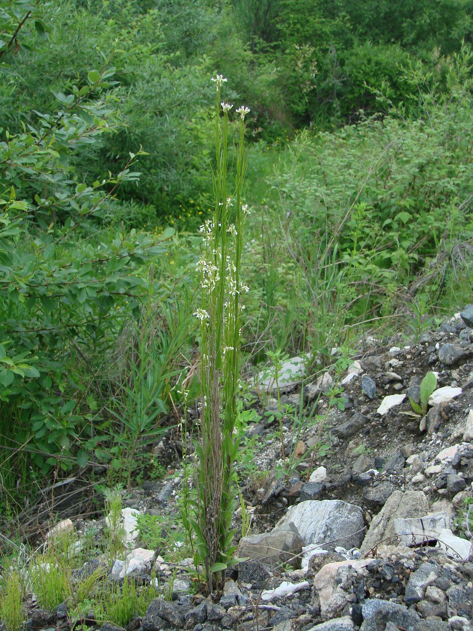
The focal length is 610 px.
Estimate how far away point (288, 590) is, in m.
2.195
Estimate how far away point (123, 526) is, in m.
3.070
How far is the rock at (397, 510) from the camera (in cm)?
254.5
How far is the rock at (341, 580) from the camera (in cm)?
203.1
